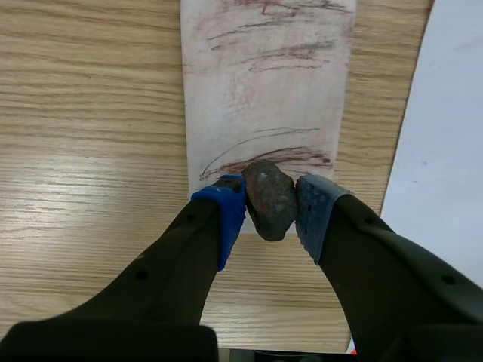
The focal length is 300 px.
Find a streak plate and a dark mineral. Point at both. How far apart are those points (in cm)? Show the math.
Streak plate: pixel (268, 84), depth ≈ 10.5 cm
Dark mineral: pixel (271, 197), depth ≈ 11.6 cm
Offset across the image ≈ 4.1 cm
Depth offset = 11.6 - 10.5 = 1.1 cm
Straight-line distance = √(offset across the image² + depth offset²) = √(4.1² + 1.1²) = 4.2 cm
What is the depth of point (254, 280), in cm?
15.7
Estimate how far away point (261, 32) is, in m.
0.099
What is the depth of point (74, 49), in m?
0.115
